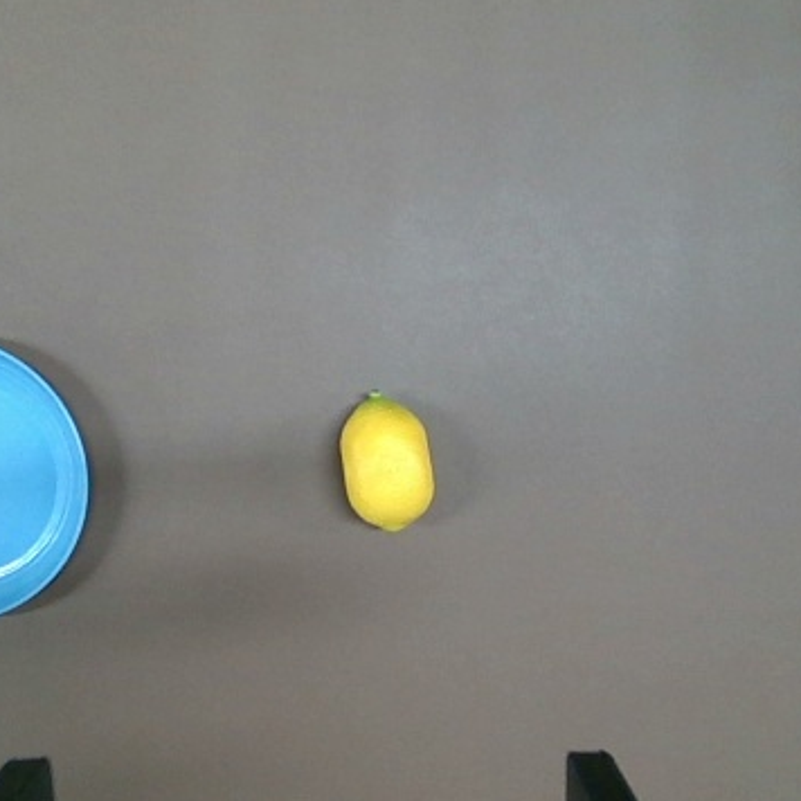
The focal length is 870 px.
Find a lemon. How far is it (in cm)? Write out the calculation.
Position in the image: (381, 439)
Edge pixels: (377, 391), (395, 530)
Apparent span = √((395 − 377)² + (530 − 391)²) = 140 px
True span ≈ 9.3 cm
Depth = focal length × true span / apparent span = 870 × 9.3 / 140 = 57.8 cm
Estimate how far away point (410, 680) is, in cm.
63.1
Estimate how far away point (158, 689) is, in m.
0.631
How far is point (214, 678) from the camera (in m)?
0.630
